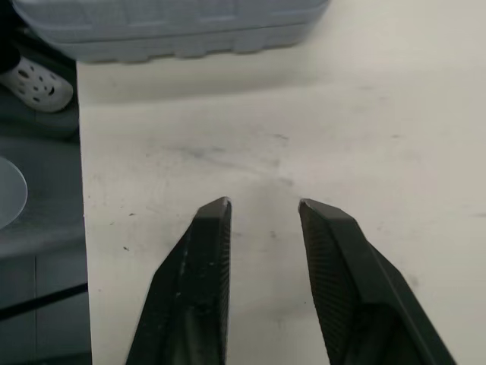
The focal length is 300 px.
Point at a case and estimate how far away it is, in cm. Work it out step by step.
Position in the image: (168, 26)
Endpoints: (34, 31), (308, 31)
Size in pixels = 308 - 34 = 274 px
Real size ≈ 11.1 cm
Distance from the camera = focal length * real size / size in pixels = 300 * 11.1 / 274 = 12.2 cm
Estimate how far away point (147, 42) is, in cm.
12.6
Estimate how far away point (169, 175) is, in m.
0.14
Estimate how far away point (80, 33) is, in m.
0.12
